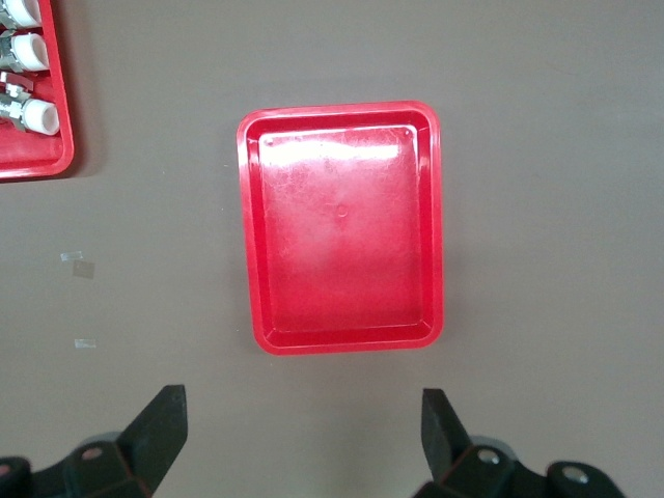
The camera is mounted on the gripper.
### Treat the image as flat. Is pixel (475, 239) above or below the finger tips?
In the image, pixel (475, 239) is above the finger tips.

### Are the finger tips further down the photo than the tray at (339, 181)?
Yes.

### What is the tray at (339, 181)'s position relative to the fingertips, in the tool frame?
22 millimetres right, 110 millimetres up and 407 millimetres forward, relative to the hand.

